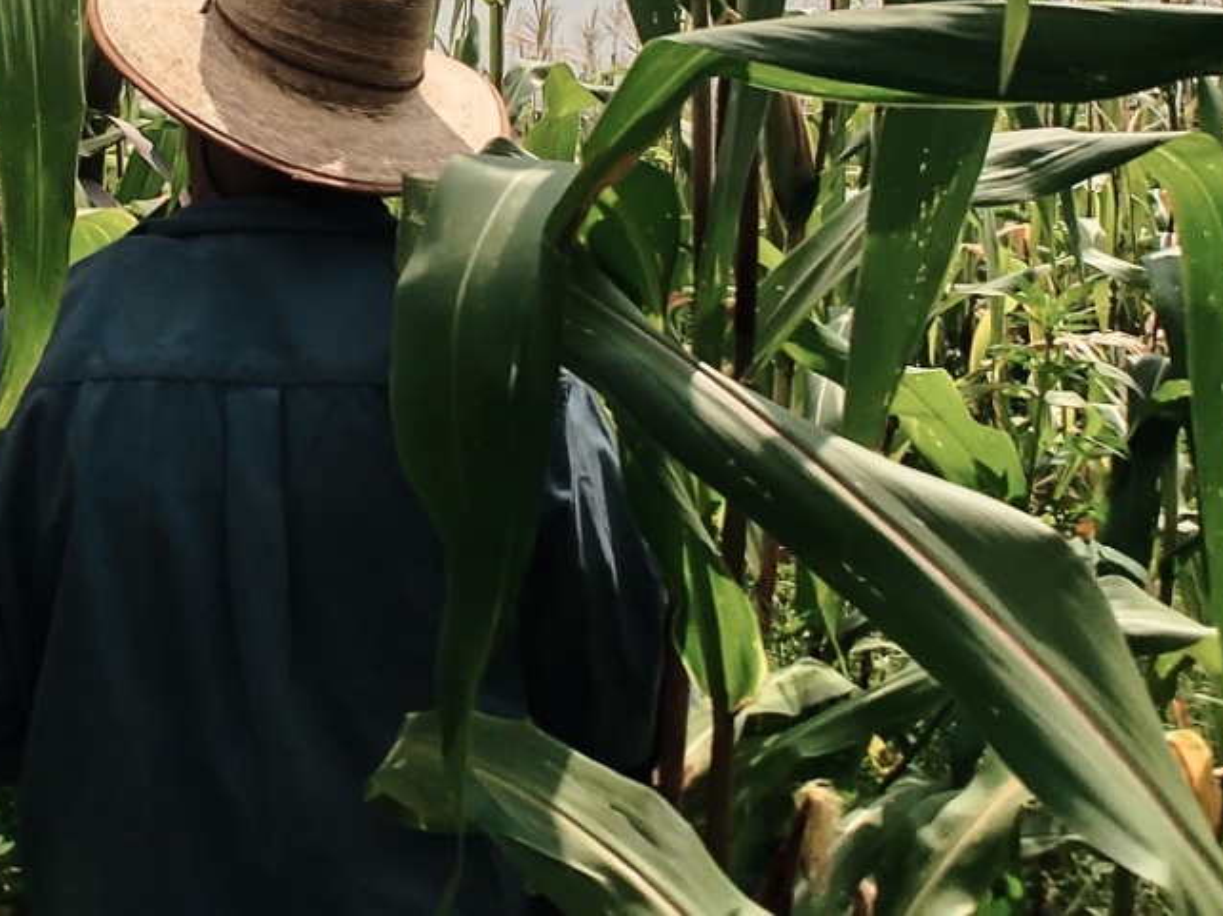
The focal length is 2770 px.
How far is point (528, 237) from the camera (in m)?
1.515
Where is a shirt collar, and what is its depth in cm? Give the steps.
Position in the image: (279, 218)
Edges: (140, 227), (393, 214)
Size in pixels = √((393 - 140)² + (227 - 214)²) = 253 px
Actual size ≈ 19.1 cm
Distance from the camera = focal length · actual size / size in pixels = 2770 · 19.1 / 253 = 209.1 cm
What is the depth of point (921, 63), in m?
1.531
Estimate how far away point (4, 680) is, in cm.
214.5
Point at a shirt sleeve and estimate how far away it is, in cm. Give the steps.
Position in the image: (593, 602)
Edges: (572, 378), (604, 764)
Size in pixels = √((604 - 572)² + (764 - 378)²) = 387 px
Actual size ≈ 29.7 cm
Distance from the camera = focal length · actual size / size in pixels = 2770 · 29.7 / 387 = 212.6 cm
